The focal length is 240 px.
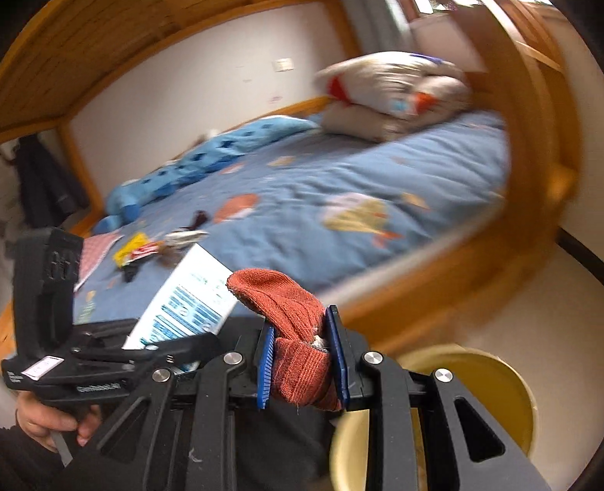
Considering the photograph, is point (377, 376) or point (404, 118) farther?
point (404, 118)

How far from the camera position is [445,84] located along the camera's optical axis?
0.545 meters

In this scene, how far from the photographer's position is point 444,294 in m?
0.341

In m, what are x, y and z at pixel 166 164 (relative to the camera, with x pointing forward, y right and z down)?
(1.214, -0.825, -0.501)

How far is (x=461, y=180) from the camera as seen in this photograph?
13.42 inches

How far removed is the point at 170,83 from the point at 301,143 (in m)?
0.985

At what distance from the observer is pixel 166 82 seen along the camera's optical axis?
40.97 inches

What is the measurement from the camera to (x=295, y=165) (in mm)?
769

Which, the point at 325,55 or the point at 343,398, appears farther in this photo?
the point at 325,55

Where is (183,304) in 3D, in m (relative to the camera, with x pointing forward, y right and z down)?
(0.145, -0.081, 0.040)

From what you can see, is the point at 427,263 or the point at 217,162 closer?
the point at 427,263

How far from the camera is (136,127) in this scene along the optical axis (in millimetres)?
1114

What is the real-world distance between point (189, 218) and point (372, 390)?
2.407 feet

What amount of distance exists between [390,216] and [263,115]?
1328 mm

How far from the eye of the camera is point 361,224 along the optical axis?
350mm

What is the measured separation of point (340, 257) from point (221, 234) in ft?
0.877

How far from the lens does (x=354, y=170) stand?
0.500 meters

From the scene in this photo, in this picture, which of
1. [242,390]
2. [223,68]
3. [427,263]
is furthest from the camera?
[223,68]

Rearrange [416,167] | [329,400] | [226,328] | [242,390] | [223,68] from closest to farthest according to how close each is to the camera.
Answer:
[242,390] → [329,400] → [226,328] → [416,167] → [223,68]

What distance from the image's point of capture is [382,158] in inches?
19.77

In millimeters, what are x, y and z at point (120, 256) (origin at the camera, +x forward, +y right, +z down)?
(543, -530, 26)

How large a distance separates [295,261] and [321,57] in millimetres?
1577

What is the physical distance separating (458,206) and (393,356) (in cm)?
27.1
